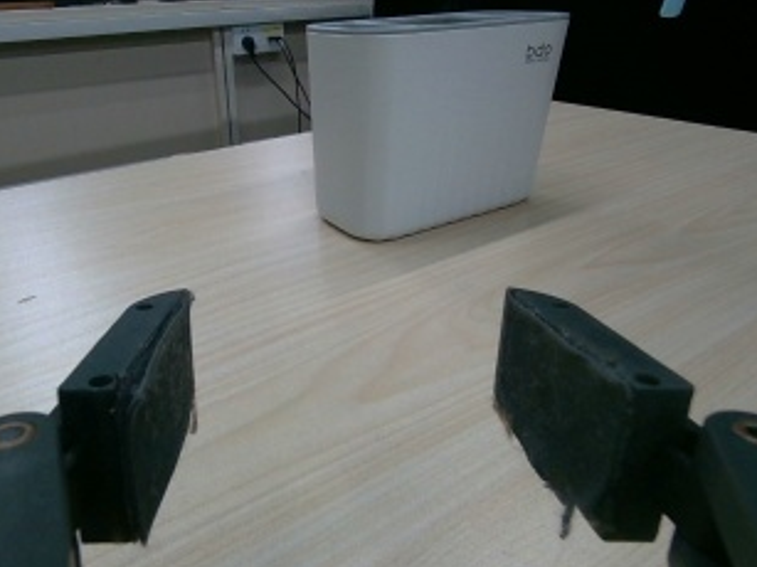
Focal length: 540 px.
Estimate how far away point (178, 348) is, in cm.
9.0
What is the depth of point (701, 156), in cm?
43.2
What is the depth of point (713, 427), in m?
0.065
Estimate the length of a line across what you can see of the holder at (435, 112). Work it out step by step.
Real span ≈ 14.0 cm
Edge pixels: (313, 133), (545, 117)
Span in the image = √((545 - 313)² + (133 - 117)²) = 233 px
